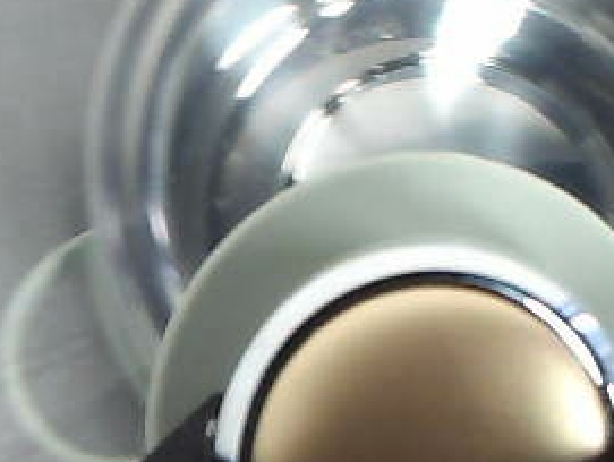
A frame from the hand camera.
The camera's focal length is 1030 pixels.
What distance is the spot at pixel (x=436, y=347) from the camera at? Use mm.
Answer: 107mm
Could you tell me how far apart the spot at pixel (x=436, y=347) and the spot at pixel (x=576, y=322) really are? Use mm.
Answer: 15mm
What's the 3D distance the spot at pixel (x=424, y=365) to the spot at pixel (x=352, y=456)? Use mm.
Answer: 12mm
